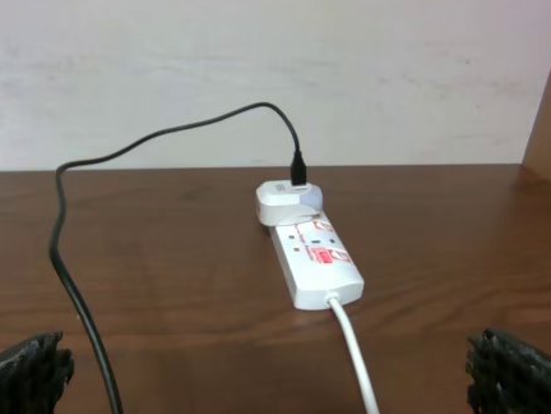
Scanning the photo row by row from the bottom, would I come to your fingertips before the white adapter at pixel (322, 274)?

Yes.

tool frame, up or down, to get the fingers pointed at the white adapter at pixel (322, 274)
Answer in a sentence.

For pointing at the white adapter at pixel (322, 274), the required vertical shift in the end effector's frame is down.

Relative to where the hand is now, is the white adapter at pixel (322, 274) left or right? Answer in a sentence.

To center on the white adapter at pixel (322, 274), the arm must translate right.

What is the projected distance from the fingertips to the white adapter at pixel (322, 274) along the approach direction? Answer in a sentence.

To be level with the white adapter at pixel (322, 274), the gripper must still advance 232 mm.

